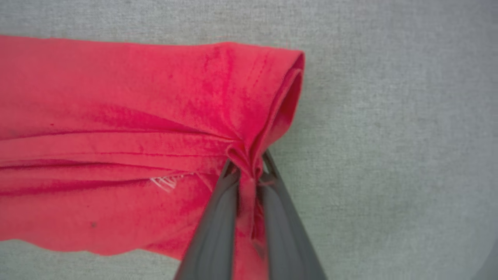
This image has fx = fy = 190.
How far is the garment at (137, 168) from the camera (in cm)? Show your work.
Real size: about 13.5 cm
Opposite edges: (127, 251), (153, 45)
Size in the image = sqrt((153 - 127)^2 + (251 - 45)^2) = 208 px
Distance from the camera = focal length * real size / size in the image = 190 * 13.5 / 208 = 12.3 cm
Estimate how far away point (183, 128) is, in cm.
11.4
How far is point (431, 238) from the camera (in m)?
0.134
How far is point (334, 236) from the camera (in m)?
0.134
